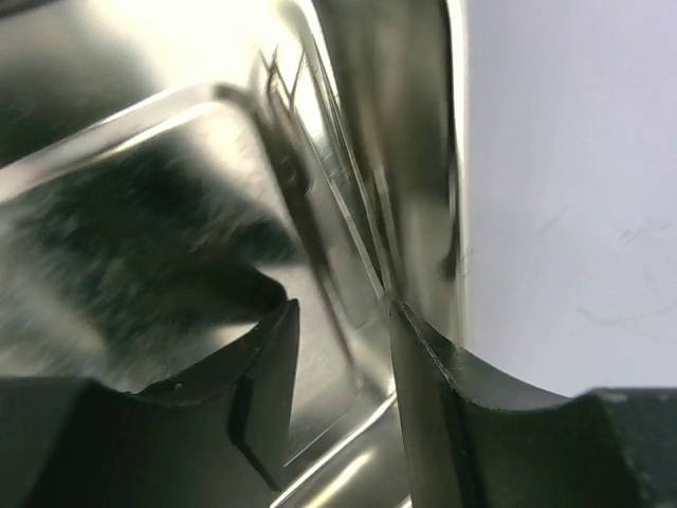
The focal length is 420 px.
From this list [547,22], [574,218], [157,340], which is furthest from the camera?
[574,218]

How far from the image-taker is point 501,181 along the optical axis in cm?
20.0

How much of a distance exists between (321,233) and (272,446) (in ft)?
0.234

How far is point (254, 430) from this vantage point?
8.2cm

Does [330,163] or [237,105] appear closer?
[237,105]

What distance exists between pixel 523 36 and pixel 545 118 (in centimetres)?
3.3

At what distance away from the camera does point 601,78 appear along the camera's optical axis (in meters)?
0.148

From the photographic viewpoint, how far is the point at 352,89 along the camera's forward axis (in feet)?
0.405

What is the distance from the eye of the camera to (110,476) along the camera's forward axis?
0.130ft

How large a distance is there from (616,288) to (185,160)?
0.177 metres

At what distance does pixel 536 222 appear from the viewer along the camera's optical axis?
7.69 inches

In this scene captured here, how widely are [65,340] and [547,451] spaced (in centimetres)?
11.7

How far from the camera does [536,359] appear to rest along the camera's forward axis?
23.5 cm

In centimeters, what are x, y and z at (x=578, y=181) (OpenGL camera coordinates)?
(9.6, 3.3, -17.1)

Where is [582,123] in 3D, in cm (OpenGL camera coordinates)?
(9.1, 5.3, -16.0)

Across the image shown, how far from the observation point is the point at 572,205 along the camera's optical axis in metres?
0.178

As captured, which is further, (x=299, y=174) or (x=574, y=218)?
(x=574, y=218)

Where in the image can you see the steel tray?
(413,138)
